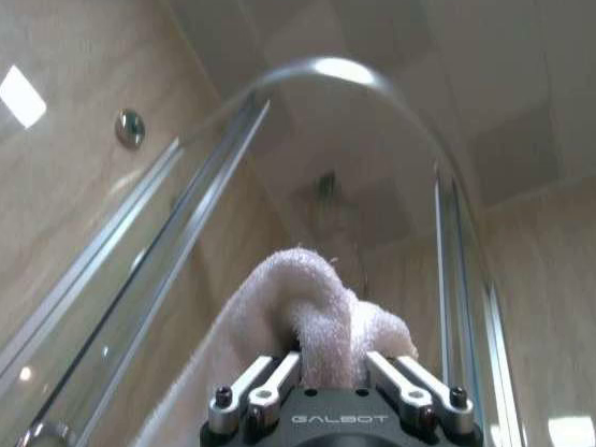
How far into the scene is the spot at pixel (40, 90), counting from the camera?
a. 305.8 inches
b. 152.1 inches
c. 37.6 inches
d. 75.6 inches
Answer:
c. 37.6 inches
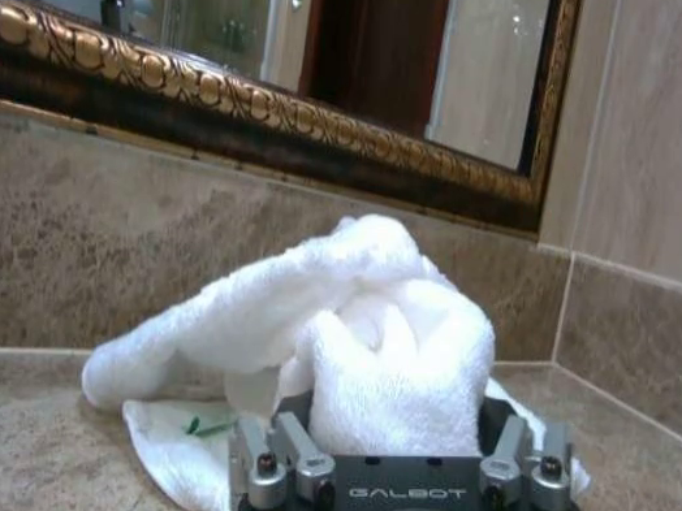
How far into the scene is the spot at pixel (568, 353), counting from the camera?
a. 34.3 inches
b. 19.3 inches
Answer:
b. 19.3 inches
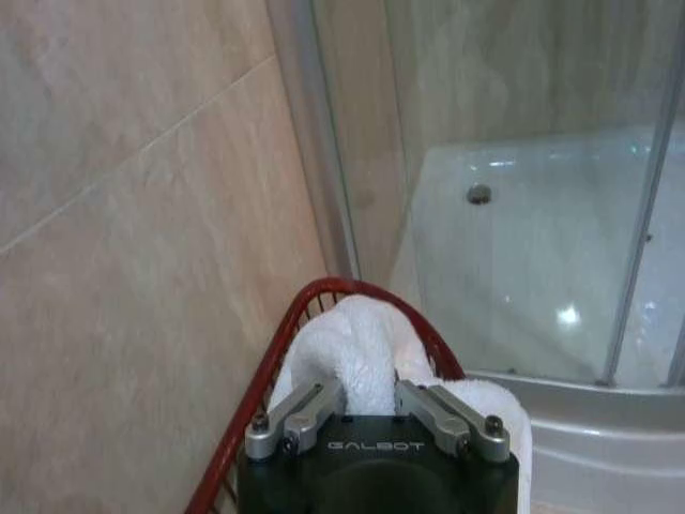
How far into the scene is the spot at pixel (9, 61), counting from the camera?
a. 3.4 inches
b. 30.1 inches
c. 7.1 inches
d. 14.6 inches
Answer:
c. 7.1 inches
